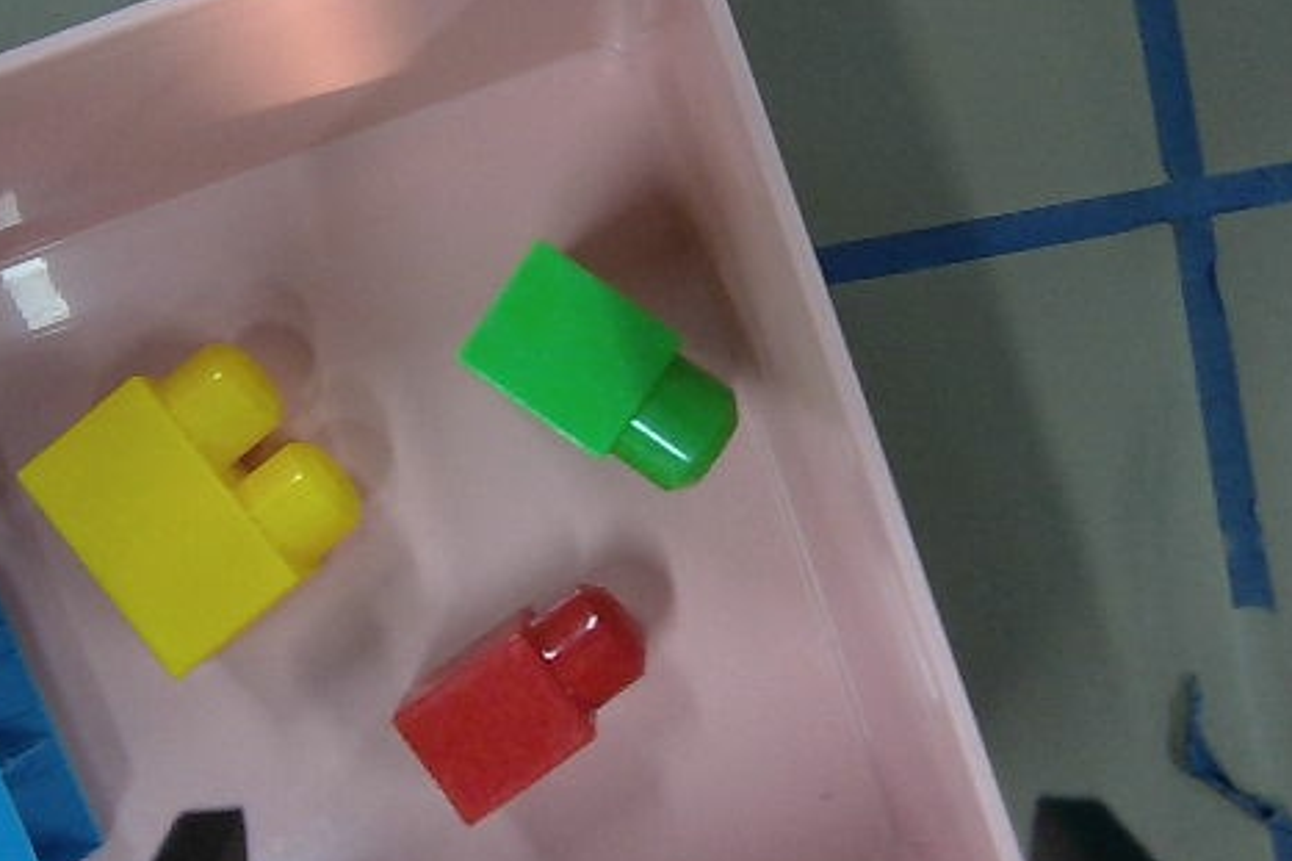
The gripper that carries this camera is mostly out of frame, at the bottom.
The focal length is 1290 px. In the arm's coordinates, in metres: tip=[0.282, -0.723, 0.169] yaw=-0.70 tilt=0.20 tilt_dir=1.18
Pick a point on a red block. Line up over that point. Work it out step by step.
Red block: at (504, 712)
Going straight down, the gripper lands at: (629, 656)
Offset right in the picture ≈ -0.029 m
Offset up in the picture ≈ -0.012 m
Picture right, in the arm's axes = (cos(yaw), sin(yaw)) = (cos(-0.70), sin(-0.70)) = (0.765, -0.644)
Picture up, in the arm's axes = (-sin(yaw), cos(yaw)) = (0.644, 0.765)
Move = offset right × picture right + offset up × picture up = -0.029 × (0.765, -0.644) + (-0.012) × (0.644, 0.765) = (-0.030, 0.009) m
Goal = tip + move = (0.282, -0.723) + (-0.030, 0.009) = (0.252, -0.714) m
Length of the move = √((-0.030)² + 0.009²) = 0.031 m
Lined up before the move (within 0.02 m)? 0.031 ≥ 0.02, so no
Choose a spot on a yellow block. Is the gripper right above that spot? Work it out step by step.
Yellow block: at (195, 544)
Going straight down, the gripper lands at: (629, 656)
Offset right in the picture ≈ -0.100 m
Offset up in the picture ≈ 0.029 m
Picture right, in the arm's axes = (cos(yaw), sin(yaw)) = (cos(-0.70), sin(-0.70)) = (0.765, -0.644)
Picture up, in the arm's axes = (-sin(yaw), cos(yaw)) = (0.644, 0.765)
Move = offset right × picture right + offset up × picture up = -0.100 × (0.765, -0.644) + 0.029 × (0.644, 0.765) = (-0.058, 0.087) m
Goal = tip + move = (0.282, -0.723) + (-0.058, 0.087) = (0.224, -0.636) m
Length of the move = √((-0.058)² + 0.087²) = 0.105 m
Lined up (within 0.02 m)? 0.105 ≥ 0.02, so no
